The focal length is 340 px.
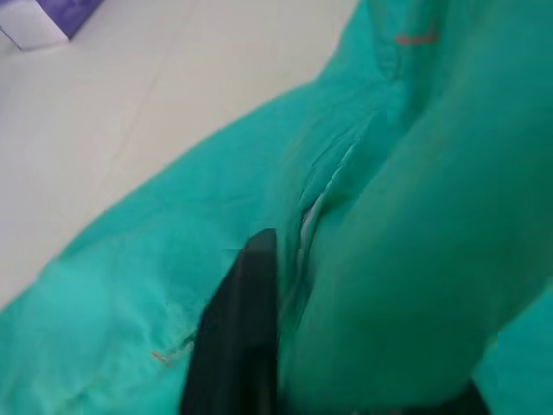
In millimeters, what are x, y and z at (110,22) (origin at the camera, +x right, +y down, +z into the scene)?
(-186, -209, 375)

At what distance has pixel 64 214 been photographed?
0.202 metres

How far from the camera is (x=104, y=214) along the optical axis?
8.32 inches

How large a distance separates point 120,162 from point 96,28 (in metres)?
0.259

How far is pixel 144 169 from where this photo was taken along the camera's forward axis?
7.87 inches

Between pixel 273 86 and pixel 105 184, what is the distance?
11.7 cm

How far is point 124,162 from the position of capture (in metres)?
0.214

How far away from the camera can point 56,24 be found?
0.394 m

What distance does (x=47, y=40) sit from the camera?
40.4 cm

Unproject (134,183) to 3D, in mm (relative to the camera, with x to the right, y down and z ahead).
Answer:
(-81, -15, 194)

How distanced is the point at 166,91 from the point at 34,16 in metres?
0.281

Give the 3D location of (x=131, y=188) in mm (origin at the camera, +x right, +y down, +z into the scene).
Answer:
(-82, -12, 192)

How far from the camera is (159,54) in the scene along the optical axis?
0.957 ft

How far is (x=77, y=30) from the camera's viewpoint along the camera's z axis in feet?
1.285

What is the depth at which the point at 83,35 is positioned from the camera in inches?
14.94
